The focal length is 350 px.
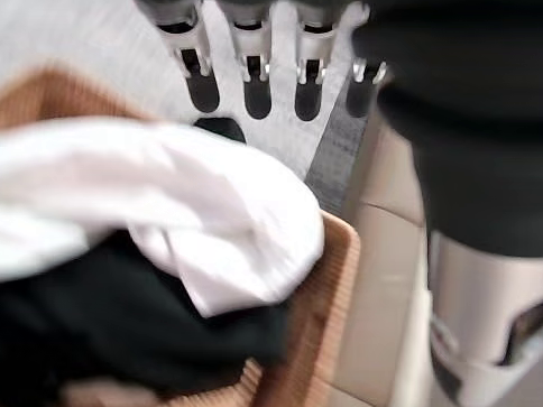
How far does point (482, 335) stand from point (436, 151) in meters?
0.04

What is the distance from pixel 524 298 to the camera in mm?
61

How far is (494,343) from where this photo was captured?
0.07 meters

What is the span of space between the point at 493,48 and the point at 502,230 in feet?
0.10

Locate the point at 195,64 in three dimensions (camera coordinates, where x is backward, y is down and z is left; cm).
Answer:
(-15.0, -5.7, 3.1)

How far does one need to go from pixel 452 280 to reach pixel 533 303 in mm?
14

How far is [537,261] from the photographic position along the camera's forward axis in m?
0.06

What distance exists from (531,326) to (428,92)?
4.9 cm

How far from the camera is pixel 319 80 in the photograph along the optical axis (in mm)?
170

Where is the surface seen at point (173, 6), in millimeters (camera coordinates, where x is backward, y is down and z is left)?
(-109, -58, 28)

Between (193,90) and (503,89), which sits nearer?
(503,89)

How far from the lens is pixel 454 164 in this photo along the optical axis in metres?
0.06

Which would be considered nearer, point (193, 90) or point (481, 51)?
point (481, 51)

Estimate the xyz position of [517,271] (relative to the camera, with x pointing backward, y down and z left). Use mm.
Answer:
(-58, 12, -43)

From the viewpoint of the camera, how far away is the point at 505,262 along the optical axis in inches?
2.30

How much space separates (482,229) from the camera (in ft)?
0.19

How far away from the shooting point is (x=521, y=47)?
43 mm

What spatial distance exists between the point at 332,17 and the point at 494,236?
0.300 feet

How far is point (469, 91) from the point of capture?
0.05 metres
